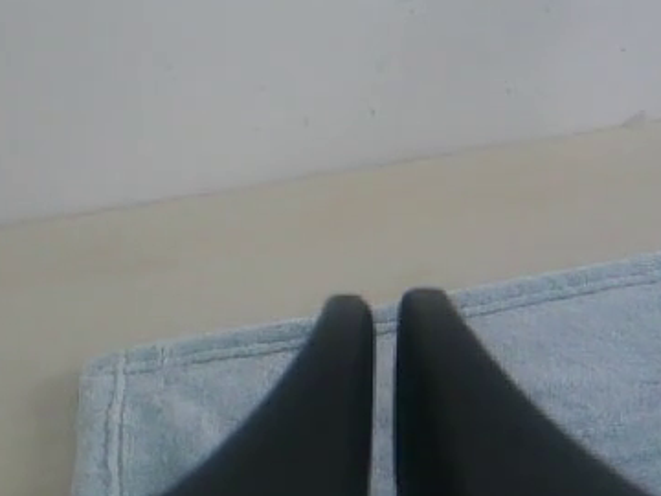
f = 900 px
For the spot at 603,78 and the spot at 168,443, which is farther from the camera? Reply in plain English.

Between the spot at 603,78 and the spot at 168,443, the object deeper in the scene is the spot at 603,78.

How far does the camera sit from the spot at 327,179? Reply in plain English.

From the viewpoint of this photo, the spot at 327,179 is 73.1 centimetres away.

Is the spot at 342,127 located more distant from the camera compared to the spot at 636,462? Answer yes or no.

yes

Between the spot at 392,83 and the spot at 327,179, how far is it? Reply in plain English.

Taking depth into account, the spot at 327,179 and the spot at 392,83 are 9.3 centimetres apart.

